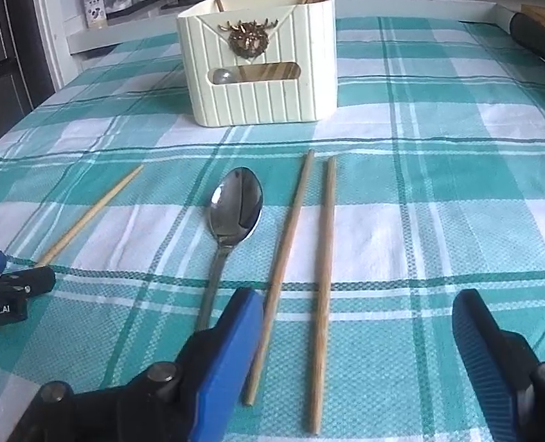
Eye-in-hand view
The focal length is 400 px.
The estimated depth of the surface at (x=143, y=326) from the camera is 23.1 centimeters.
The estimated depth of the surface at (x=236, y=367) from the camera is 9.8 centimeters.
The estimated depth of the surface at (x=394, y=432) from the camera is 16.0 centimeters.
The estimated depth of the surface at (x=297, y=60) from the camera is 36.1 centimeters.
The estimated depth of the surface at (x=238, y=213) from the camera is 28.1 centimeters.
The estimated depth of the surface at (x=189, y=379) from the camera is 8.2 centimeters.
